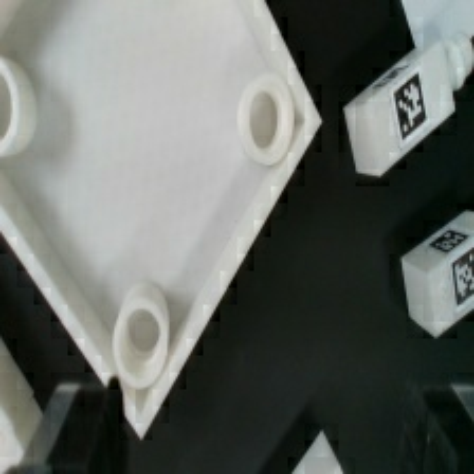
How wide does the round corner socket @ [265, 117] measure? 1.4 inches
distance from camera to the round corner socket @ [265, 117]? 9.1 inches
